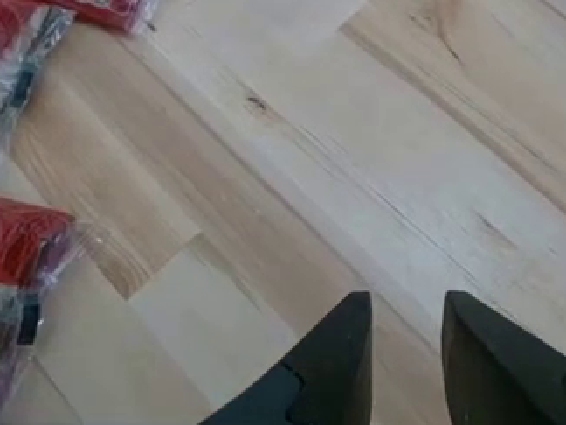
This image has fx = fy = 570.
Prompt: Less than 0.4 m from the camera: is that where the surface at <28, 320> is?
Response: Yes

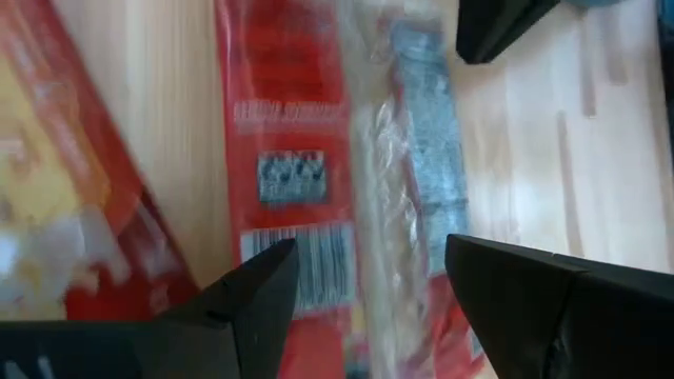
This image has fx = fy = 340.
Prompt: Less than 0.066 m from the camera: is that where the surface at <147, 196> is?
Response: No

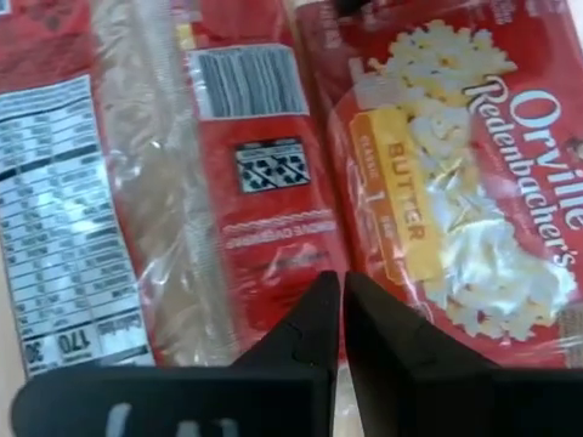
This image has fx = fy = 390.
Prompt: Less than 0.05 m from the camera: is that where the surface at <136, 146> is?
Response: No

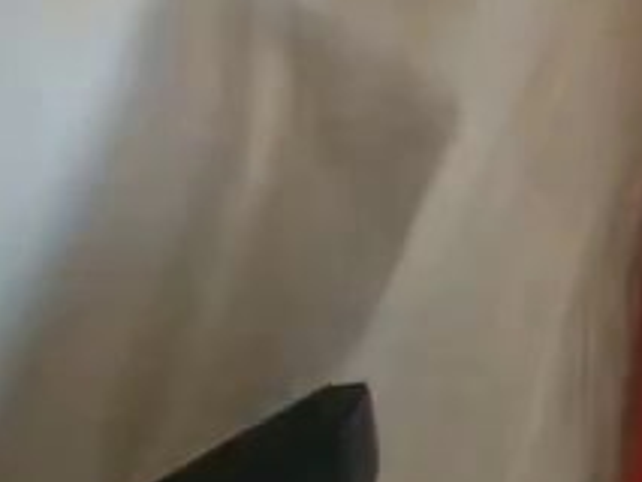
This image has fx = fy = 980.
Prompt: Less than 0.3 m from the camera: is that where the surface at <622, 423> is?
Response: Yes

